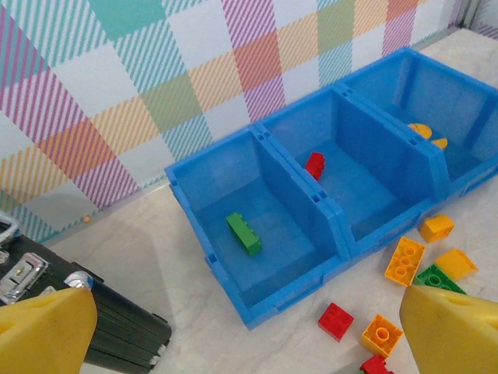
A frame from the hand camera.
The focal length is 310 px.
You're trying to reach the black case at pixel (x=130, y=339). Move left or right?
Left

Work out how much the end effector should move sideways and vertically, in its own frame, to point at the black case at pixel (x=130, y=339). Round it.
Left 12 centimeters and down 21 centimeters

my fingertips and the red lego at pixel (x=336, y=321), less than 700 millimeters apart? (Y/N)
Y

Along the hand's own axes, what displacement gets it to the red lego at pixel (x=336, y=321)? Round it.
Right 11 centimeters, down 24 centimeters and forward 19 centimeters

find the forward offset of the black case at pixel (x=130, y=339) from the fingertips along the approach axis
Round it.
15 centimeters

